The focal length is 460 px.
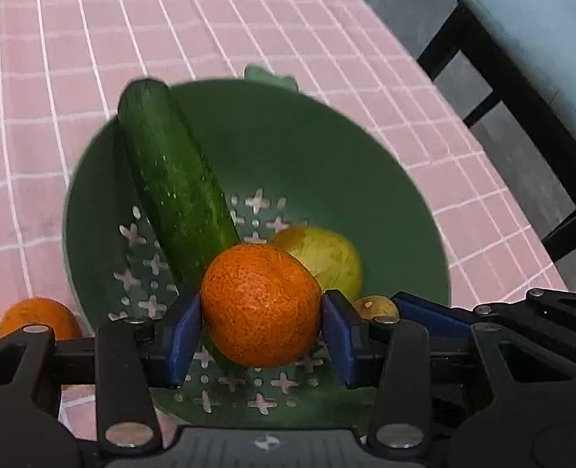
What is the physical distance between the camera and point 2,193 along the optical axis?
0.239 meters

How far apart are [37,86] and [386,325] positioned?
0.296m

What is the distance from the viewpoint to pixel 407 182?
261 mm

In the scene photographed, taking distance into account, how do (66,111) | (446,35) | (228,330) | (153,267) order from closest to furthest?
(228,330) → (153,267) → (66,111) → (446,35)

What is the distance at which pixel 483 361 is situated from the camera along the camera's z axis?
84 millimetres

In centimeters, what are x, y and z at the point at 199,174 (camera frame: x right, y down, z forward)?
(-3.9, -2.6, 20.1)

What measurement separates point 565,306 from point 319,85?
29.9 centimetres

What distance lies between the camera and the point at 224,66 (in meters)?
0.365

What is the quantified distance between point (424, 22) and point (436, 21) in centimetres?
7.9

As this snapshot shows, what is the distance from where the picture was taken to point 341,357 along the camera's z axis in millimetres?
114

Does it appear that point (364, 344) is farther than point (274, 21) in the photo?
No

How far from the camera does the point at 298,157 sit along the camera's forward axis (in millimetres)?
287

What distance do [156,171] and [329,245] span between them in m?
0.098

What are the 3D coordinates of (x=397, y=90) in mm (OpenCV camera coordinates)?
(114, -146, 447)

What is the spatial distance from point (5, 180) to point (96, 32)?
161 mm

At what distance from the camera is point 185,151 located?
0.647ft

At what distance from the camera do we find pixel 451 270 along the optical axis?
1.161 ft

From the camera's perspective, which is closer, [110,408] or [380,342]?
[110,408]

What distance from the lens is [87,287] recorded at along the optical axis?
0.184 m

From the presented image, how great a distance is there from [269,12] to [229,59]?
0.101 metres

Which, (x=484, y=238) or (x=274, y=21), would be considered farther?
(x=274, y=21)

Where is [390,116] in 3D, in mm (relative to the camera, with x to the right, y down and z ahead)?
(98, -109, 418)

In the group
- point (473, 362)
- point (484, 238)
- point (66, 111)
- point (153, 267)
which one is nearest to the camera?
point (473, 362)
